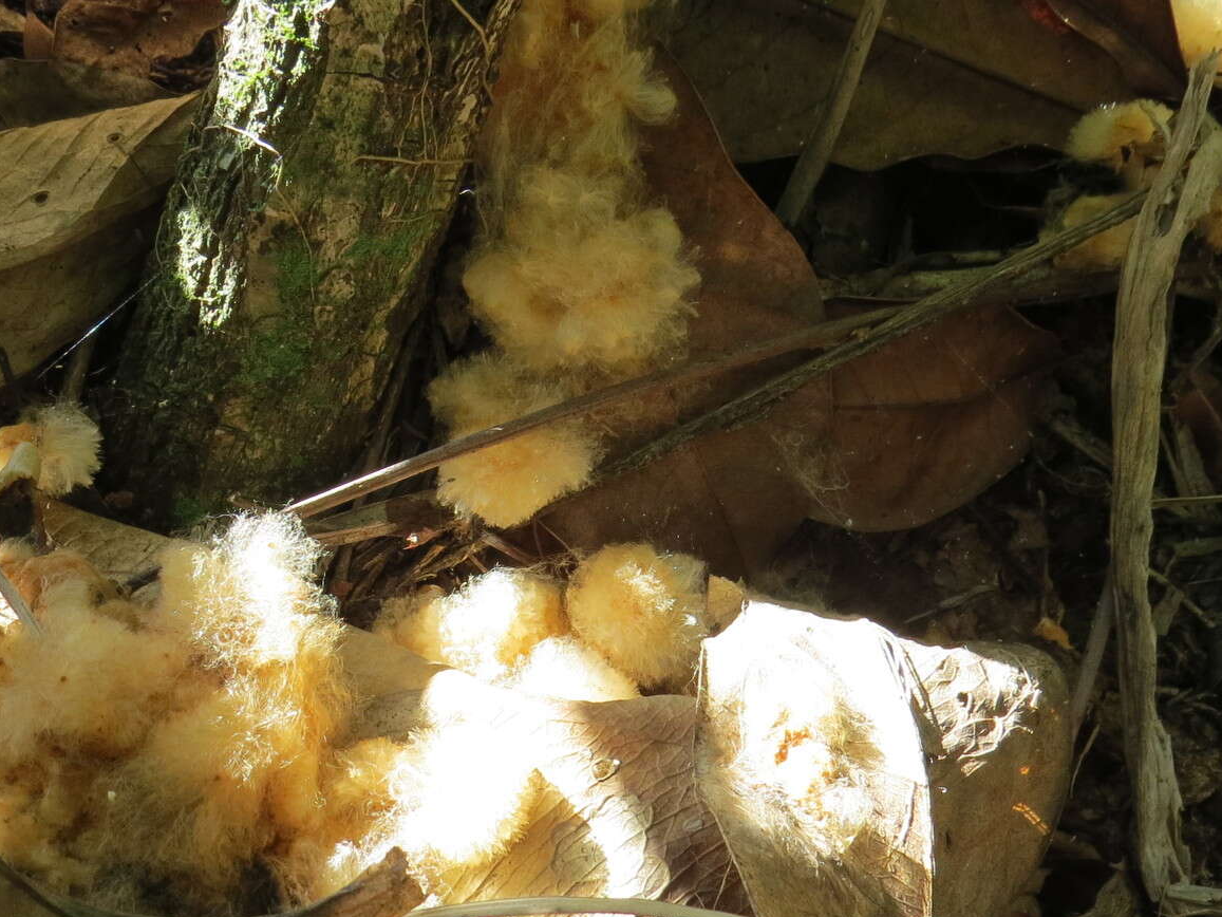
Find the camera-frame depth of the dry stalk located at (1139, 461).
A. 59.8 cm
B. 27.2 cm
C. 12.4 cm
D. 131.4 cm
B
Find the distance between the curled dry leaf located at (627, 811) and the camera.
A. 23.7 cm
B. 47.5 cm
A
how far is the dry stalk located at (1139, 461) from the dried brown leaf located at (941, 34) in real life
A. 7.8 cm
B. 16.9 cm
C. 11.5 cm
A
